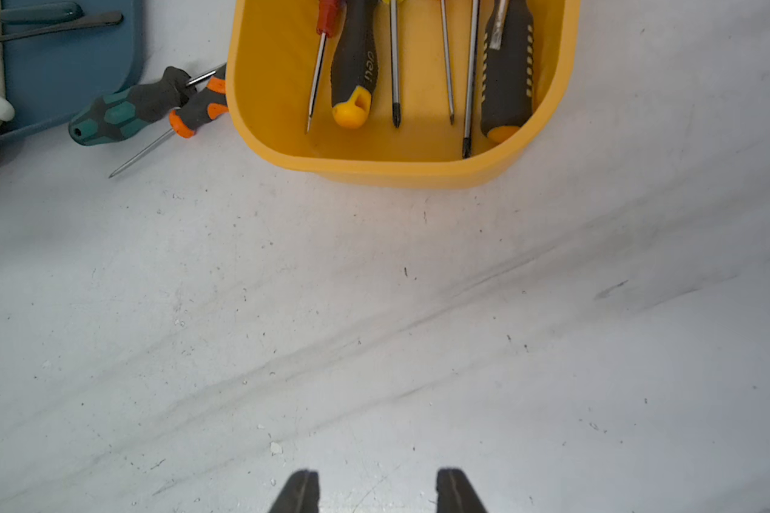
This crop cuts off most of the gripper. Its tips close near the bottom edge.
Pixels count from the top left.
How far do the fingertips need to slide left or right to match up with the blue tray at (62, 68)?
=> 268 mm left.
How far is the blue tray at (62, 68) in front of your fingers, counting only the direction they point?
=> Around 310 mm forward.
